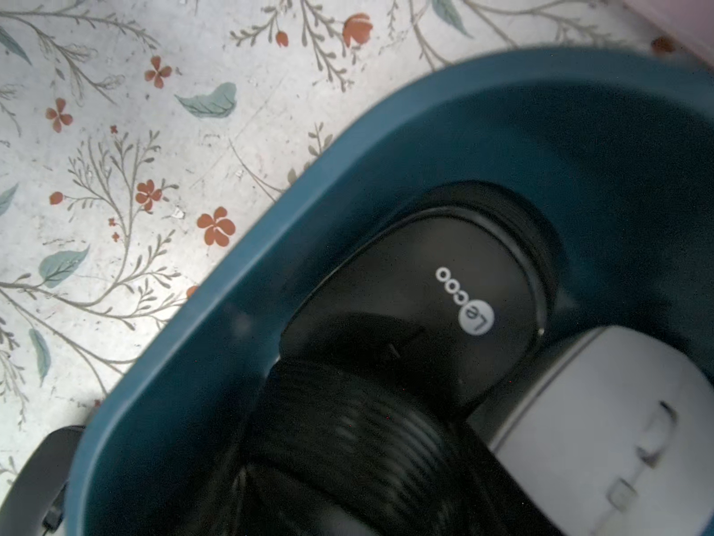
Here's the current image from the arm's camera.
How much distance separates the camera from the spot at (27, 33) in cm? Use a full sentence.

Along the camera's viewing axis, the spot at (27, 33) is 13.5 cm out.

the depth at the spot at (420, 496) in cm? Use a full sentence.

Looking through the camera, the spot at (420, 496) is about 6.5 cm away.

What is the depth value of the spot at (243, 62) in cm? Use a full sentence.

The distance from the camera to the spot at (243, 62) is 12.2 cm.

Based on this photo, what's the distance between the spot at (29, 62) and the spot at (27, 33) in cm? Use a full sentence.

A straight line from the spot at (29, 62) to the spot at (27, 33) would be 1.2 cm long.

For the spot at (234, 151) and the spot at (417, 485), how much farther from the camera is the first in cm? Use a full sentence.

How much farther the spot at (234, 151) is than the spot at (417, 485) from the camera: 6.0 cm.

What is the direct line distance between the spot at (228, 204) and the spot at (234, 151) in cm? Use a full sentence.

The segment joining the spot at (228, 204) and the spot at (234, 151) has a length of 2.1 cm.

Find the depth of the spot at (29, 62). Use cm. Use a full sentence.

The camera sees the spot at (29, 62) at a depth of 13.6 cm.

